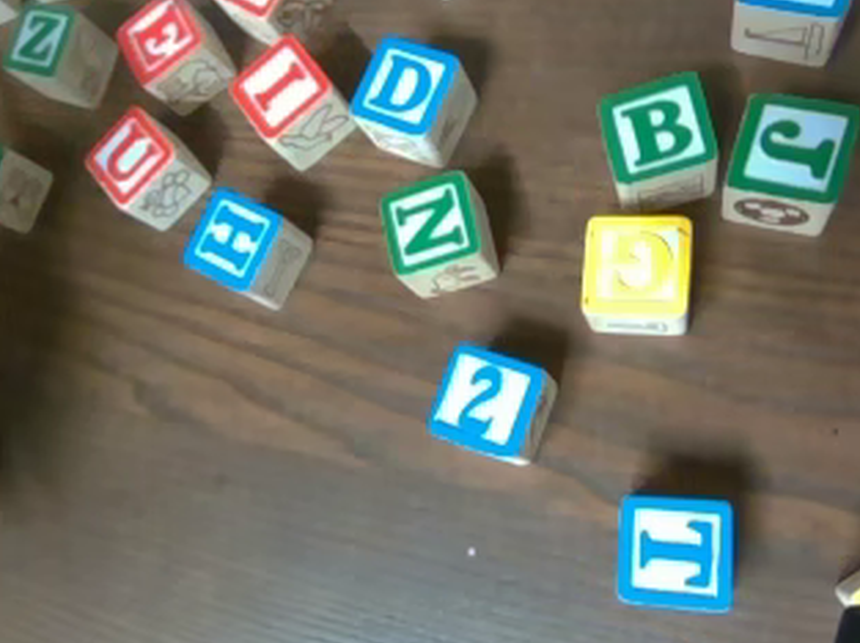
Turn the image a quarter turn anticlockwise: which of the yellow cube near (x=636, y=273) or the blue cube near (x=677, y=556) is then nearer the right-hand edge?

The blue cube

Counting pixel columns from the left edge, does the blue cube near (x=677, y=556) come after the middle column?

Yes

